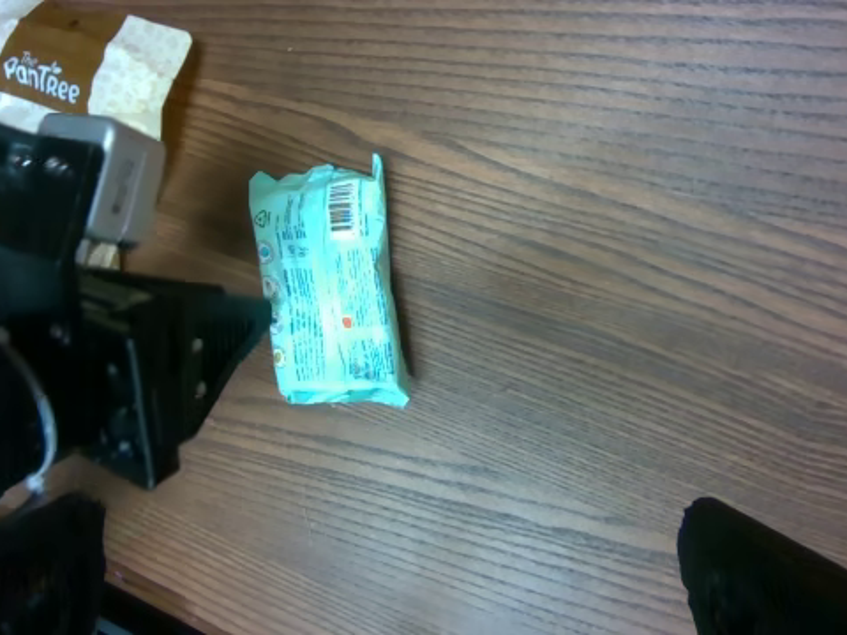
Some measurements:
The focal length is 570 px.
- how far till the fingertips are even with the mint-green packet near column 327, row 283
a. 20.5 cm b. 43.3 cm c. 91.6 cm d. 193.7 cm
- a
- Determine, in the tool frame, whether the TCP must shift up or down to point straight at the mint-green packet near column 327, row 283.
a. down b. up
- a
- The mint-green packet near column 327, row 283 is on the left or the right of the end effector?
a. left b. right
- a
